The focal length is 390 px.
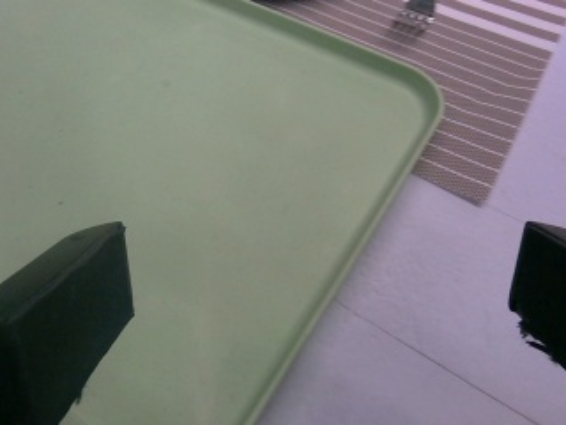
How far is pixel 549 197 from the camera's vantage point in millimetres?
212

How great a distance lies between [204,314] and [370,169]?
0.391 ft

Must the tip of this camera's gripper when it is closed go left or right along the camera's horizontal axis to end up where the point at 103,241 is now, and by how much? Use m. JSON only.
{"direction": "left", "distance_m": 0.045}

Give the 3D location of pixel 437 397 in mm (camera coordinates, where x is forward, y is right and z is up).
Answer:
(163, 66, -79)

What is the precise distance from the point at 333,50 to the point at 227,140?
0.101m

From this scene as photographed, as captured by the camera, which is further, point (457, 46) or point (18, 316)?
point (457, 46)

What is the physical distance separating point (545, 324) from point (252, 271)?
12.9 centimetres

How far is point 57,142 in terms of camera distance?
0.233 metres

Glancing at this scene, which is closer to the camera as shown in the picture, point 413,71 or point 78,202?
point 78,202

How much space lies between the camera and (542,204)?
210mm

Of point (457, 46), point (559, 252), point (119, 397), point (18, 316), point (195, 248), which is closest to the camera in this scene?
point (18, 316)

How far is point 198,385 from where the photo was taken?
0.539 ft

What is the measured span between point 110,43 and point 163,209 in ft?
0.502

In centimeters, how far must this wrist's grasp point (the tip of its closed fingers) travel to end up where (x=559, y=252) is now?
5.9

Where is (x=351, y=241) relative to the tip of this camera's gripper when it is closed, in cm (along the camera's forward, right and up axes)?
(8.4, 2.6, -0.6)

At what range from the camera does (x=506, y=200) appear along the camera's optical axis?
0.694 ft

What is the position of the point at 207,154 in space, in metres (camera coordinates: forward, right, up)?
(0.226, -0.044, 0.034)

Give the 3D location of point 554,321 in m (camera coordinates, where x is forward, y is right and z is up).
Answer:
(0.080, 0.057, -0.023)

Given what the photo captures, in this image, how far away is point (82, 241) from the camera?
78 millimetres

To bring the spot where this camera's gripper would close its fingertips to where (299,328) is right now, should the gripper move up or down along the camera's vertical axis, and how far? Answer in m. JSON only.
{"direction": "down", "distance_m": 0.044}

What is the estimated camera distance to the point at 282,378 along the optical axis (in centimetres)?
16.6

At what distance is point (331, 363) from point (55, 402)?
0.127 m

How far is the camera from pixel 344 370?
0.554 ft

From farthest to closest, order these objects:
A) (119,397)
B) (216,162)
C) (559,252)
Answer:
(216,162)
(119,397)
(559,252)

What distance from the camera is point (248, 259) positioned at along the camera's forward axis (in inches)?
7.60

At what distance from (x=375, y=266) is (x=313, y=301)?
0.123ft

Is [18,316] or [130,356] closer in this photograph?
[18,316]
